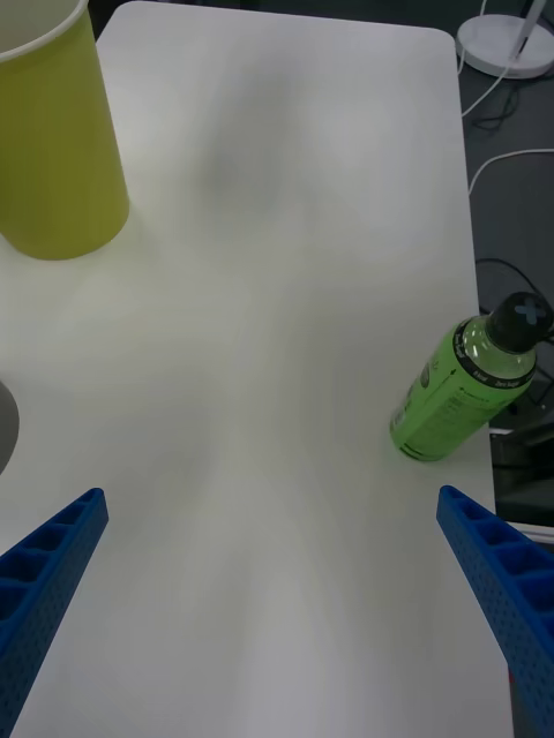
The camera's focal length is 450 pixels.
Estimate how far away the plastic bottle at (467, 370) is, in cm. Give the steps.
Physical size ≈ 6.2 cm
Edges: (442, 340), (501, 410)
Apparent size = sqrt((501 - 442)^2 + (410 - 340)^2) = 92 px
Depth = focal length * physical size / apparent size = 450 * 6.2 / 92 = 30.3 cm
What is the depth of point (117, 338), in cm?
48.8
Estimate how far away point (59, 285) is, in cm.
51.9
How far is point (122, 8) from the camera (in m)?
0.802
